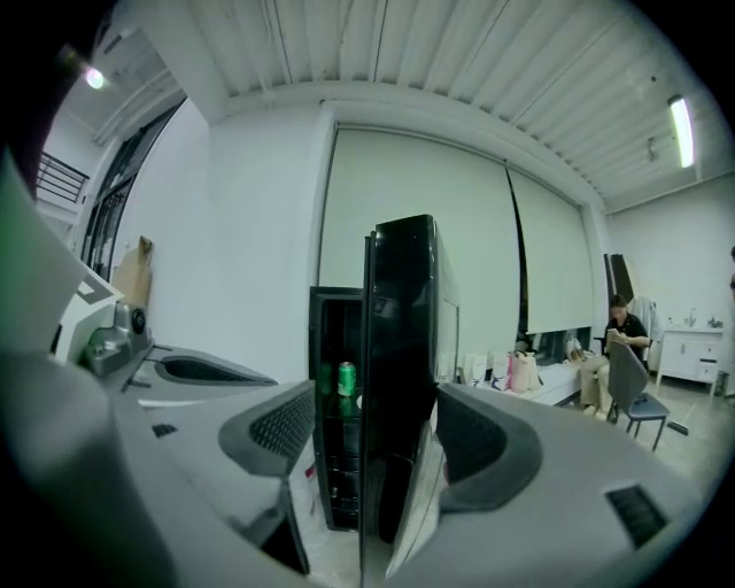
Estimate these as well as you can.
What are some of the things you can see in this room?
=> Green can, black cabinet, chair, person, window blinds, bags
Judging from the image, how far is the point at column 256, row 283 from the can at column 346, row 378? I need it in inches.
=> About 31.6 in, straight-line.
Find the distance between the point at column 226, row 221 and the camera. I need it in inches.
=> It's 36.7 in away.
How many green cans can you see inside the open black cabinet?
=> One
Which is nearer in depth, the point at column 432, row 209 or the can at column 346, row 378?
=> Looks like the can at column 346, row 378.
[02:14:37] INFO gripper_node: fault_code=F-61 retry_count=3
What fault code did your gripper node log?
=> The logged fault code is F-61.
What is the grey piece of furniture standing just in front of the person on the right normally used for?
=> Sitting on
